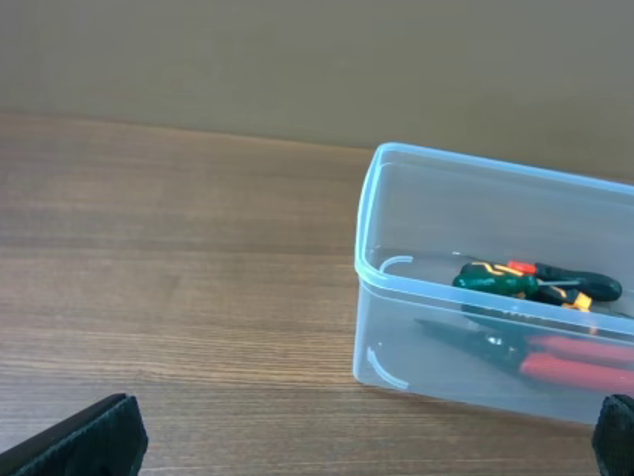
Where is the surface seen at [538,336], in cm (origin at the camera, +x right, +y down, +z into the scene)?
(12.0, 5.3, 24.6)

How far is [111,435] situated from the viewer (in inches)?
3.48

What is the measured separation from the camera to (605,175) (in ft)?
2.09

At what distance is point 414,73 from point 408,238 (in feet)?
0.83

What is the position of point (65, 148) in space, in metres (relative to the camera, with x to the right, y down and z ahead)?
(-0.262, -0.094, 0.540)

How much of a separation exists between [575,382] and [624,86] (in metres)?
0.47

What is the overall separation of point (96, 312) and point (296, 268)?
0.15 metres

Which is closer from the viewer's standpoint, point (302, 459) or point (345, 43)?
point (302, 459)

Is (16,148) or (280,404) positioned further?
(16,148)

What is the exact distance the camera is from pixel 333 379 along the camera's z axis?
0.30 m

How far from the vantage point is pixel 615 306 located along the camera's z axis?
387 mm

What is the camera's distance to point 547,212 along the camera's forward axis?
383 mm

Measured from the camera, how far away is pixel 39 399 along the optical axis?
0.28 meters

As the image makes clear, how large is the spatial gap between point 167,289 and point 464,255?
0.811 feet

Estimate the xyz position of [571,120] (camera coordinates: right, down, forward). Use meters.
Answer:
(0.332, -0.154, 0.594)

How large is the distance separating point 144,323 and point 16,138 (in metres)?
0.33

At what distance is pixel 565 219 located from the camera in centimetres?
38.3

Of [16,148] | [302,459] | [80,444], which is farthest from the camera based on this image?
[16,148]

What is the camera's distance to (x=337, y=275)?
395 mm

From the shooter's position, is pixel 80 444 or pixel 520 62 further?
pixel 520 62

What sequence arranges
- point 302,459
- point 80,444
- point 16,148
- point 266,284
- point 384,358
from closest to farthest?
1. point 80,444
2. point 302,459
3. point 384,358
4. point 266,284
5. point 16,148

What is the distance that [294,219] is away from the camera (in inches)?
18.19

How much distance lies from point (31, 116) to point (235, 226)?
1.080 ft
